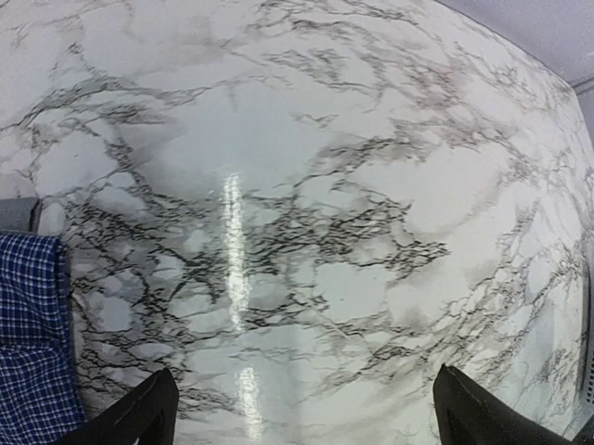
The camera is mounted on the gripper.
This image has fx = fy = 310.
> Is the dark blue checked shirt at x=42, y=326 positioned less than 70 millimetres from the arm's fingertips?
nope
